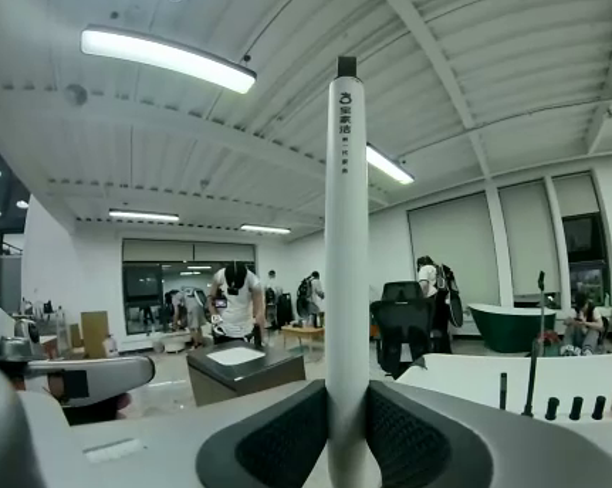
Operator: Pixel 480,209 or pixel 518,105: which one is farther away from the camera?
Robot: pixel 480,209
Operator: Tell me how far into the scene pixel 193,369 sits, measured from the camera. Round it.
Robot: around 1.2 m
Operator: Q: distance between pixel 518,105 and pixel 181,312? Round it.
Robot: around 6.7 m
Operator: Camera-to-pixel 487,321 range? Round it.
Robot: around 2.0 m
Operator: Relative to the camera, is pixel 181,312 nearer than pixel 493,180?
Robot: no
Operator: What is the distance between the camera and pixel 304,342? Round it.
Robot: around 4.0 m
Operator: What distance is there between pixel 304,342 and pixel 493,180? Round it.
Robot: around 4.5 m
